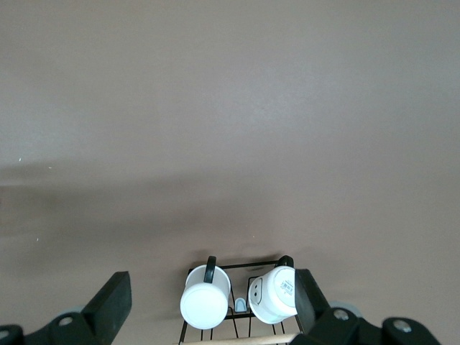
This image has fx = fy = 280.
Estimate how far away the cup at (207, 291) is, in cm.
47.9
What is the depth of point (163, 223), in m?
0.627
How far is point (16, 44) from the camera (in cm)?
56.5
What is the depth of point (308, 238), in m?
0.635
